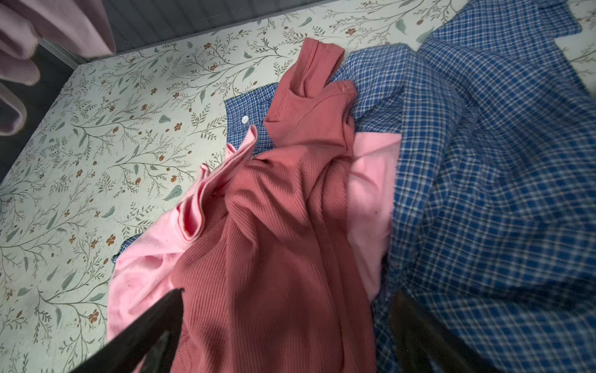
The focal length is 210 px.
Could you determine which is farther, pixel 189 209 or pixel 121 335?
pixel 189 209

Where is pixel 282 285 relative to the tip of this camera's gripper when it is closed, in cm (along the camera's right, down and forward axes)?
(-0.1, 0.4, 2.3)

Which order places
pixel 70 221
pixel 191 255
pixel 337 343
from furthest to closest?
pixel 70 221 > pixel 191 255 > pixel 337 343

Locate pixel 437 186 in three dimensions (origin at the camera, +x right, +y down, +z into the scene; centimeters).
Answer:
(9.7, 0.3, 13.4)

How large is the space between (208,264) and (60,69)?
2.886 feet

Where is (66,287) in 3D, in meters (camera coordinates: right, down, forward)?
(-0.334, 0.150, 0.316)

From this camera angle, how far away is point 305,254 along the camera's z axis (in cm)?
12.0

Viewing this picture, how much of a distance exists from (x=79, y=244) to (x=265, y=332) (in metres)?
0.405

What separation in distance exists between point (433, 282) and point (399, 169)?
6.9 cm

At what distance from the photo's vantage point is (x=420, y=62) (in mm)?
174

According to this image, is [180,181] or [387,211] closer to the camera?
[387,211]

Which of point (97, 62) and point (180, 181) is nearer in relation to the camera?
point (180, 181)

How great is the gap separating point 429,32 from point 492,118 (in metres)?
0.167

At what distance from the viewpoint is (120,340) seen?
2.49 inches

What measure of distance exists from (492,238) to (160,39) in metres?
0.751

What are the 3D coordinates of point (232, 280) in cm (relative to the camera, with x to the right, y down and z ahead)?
(-3.1, 5.2, 11.8)

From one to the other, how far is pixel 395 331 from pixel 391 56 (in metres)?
0.198

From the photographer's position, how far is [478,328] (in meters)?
0.108

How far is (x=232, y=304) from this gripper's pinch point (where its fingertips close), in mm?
34

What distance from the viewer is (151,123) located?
407 mm

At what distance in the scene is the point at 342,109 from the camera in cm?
18.3

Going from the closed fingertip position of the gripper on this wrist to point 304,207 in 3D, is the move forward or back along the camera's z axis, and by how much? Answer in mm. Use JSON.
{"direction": "forward", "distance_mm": 38}

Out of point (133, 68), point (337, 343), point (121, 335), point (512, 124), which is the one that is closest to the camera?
point (121, 335)

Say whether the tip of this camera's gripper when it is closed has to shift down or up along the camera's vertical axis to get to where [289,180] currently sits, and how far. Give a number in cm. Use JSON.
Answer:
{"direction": "up", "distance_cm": 5.1}

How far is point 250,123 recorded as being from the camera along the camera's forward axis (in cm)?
30.9

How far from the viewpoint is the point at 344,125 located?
0.596 ft

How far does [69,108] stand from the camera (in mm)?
543
